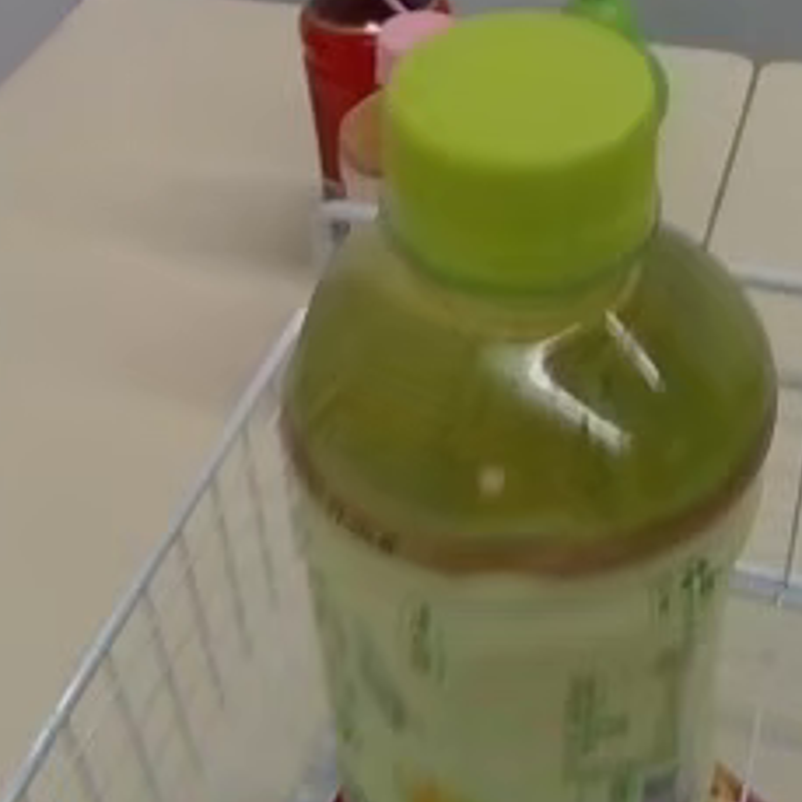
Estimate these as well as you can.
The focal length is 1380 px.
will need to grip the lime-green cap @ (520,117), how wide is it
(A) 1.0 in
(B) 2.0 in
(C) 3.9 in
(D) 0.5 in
A
